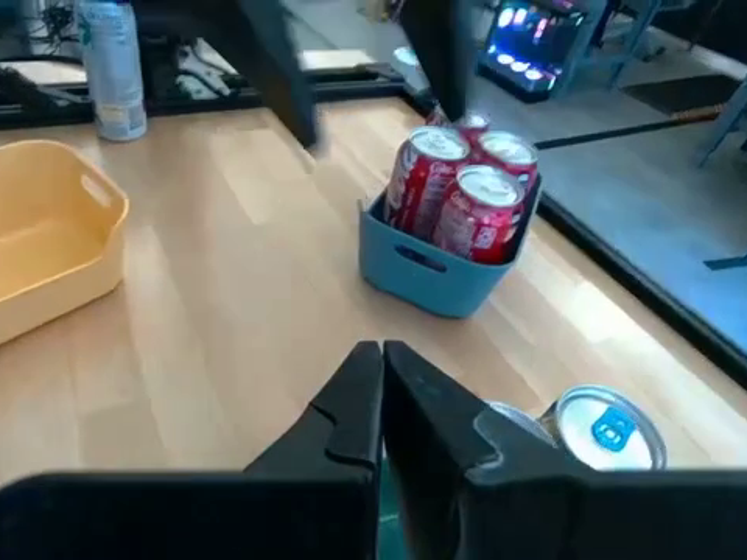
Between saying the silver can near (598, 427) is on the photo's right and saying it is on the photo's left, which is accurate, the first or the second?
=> The first.
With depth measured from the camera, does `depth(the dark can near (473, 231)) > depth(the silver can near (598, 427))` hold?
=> Yes.
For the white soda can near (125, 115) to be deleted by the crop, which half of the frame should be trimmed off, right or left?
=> Left.
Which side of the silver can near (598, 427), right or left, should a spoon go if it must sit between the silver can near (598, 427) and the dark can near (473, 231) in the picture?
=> Left.
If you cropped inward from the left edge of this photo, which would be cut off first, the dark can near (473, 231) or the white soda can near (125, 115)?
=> The white soda can.
